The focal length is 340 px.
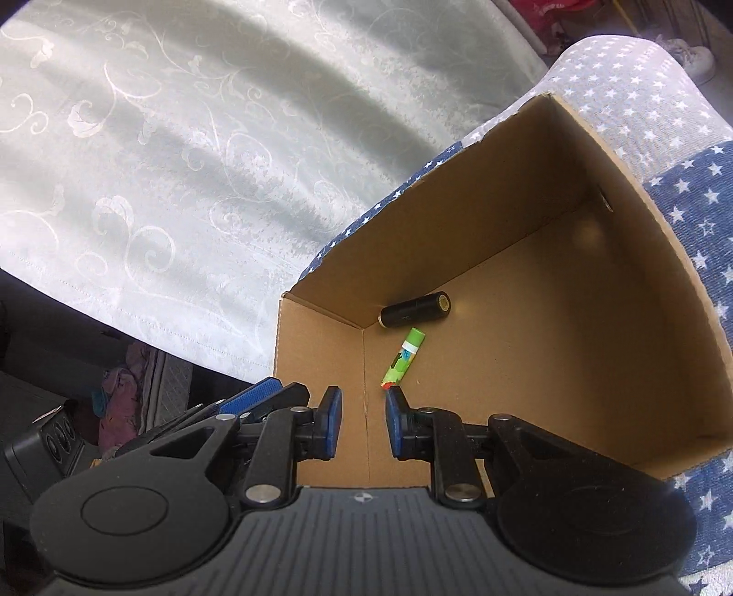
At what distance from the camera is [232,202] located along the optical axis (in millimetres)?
516

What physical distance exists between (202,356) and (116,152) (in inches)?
12.96

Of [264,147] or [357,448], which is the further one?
[264,147]

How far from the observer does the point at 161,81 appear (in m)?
0.404

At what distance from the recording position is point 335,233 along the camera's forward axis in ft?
2.165

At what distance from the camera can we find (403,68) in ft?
2.408

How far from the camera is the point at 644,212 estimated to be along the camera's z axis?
0.369 ft

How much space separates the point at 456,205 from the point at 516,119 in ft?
0.276

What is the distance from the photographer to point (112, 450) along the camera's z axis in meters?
1.662

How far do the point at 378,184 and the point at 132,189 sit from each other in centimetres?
61.6

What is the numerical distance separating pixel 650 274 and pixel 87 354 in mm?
4277

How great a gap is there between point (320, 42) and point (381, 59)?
17.6 centimetres

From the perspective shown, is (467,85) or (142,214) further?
(467,85)

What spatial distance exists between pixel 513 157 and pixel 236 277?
0.430 metres

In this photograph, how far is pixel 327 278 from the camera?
326 millimetres

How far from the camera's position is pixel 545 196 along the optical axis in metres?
0.235

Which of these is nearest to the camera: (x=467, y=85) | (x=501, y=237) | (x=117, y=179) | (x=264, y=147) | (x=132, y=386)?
(x=501, y=237)

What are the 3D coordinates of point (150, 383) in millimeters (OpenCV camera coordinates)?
(-1203, 392, 1644)

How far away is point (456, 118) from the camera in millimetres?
863

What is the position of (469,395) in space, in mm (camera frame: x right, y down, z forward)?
(87, 68, 269)

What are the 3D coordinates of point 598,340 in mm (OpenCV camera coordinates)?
(165, 19, 201)

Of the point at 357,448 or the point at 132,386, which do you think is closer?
the point at 357,448

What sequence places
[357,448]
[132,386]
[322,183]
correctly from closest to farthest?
[357,448], [322,183], [132,386]
